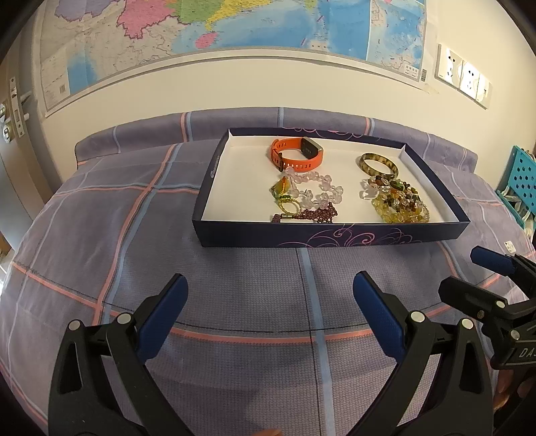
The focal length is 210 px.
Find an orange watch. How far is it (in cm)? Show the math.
Location: (310, 149)
Endpoints: (270, 156), (322, 153)
Apparent size = √((322 − 270)² + (156 − 153)²) = 52 px
Physical size ≈ 6.5 cm
Depth = focal length × physical size ÷ apparent size = 210 × 6.5 ÷ 52 = 26.2 cm
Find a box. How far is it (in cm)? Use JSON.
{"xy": [235, 208], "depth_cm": 19.7}
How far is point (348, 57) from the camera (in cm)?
25.8
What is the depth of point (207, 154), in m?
0.274
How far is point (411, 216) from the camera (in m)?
0.186
